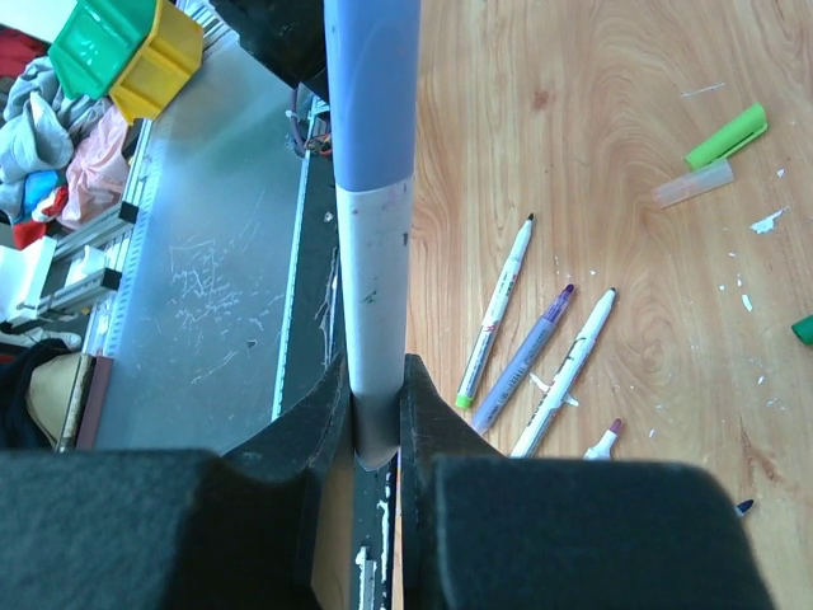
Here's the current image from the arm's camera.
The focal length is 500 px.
* **the white marker at <607, 439> left-right relation to gripper:** right
* **forward reach from the gripper tips to the white marker at <607, 439>:** 3 cm
